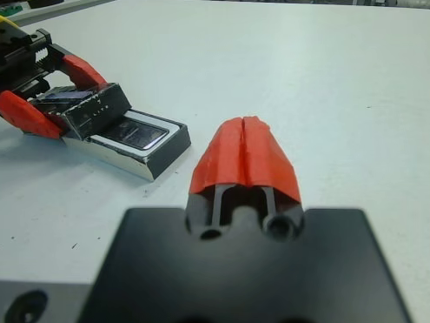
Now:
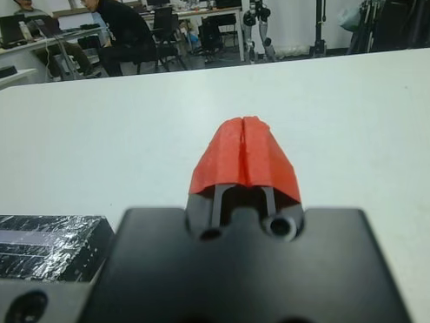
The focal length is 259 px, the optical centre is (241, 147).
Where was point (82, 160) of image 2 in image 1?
[175, 71]
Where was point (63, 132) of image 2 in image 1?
[165, 44]
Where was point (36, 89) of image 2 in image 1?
[149, 3]
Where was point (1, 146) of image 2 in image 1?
[114, 46]
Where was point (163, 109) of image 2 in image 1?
[257, 39]
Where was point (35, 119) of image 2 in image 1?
[144, 29]
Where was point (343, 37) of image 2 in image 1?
out of view
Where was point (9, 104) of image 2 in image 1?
[125, 12]
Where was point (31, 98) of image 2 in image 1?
[143, 10]
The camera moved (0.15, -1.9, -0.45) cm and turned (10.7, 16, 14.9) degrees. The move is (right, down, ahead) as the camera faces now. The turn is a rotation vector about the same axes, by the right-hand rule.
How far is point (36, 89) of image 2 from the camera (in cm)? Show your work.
Match in image 1: (149, 3)
Lens distortion: small
Without the rotation = (149, 3) rotated by (-10.7, -16, -14.9) degrees = (35, 82)
Shift in y = 82 - 89 = -7 px, too small to triangulate
Depth by eye ≈ 76.8 cm
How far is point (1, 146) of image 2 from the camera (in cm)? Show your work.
Match in image 1: (114, 46)
Lens distortion: small
Without the rotation = (114, 46) rotated by (-10.7, -16, -14.9) degrees = (-4, 134)
Shift in y = 134 - 146 = -12 px
Pixels from centre = 134 - 147 = -13 px
Depth = (focal length * move down - pixels from centre * move ahead) / shift = (259 * (-1.9) - (-13) * (-0.45)) / (-12) = (-492.1 - 5.85) / (-12) = -497.95 / (-12) = 41.5 cm
